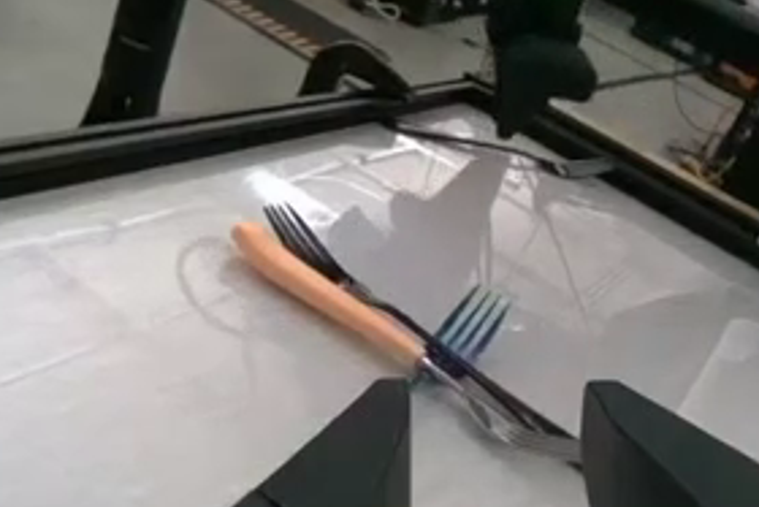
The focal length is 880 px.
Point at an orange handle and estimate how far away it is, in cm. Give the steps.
Position in the image: (272, 258)
Edge pixels: (233, 229), (415, 362)
Size in the image = √((415 - 233)² + (362 - 229)²) = 225 px
Physical size ≈ 10.6 cm
Depth = focal length × physical size / size in the image = 880 × 10.6 / 225 = 41.5 cm
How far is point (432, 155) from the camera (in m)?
0.653
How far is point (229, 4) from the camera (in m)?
3.929
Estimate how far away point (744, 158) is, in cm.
111.7
